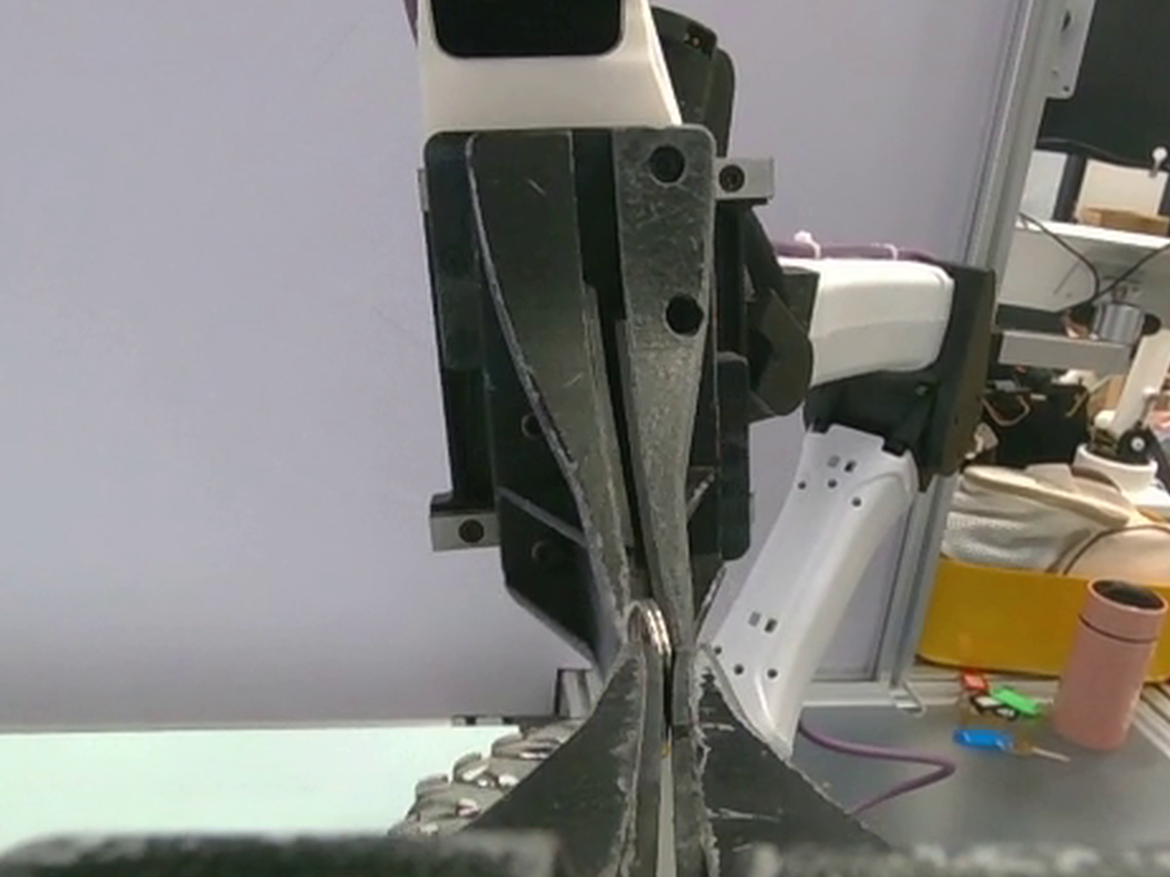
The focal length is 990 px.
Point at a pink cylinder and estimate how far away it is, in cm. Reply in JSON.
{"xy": [1107, 665], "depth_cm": 82.5}
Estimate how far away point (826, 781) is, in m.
0.761
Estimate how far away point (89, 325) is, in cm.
67.5
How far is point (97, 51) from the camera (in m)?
0.615
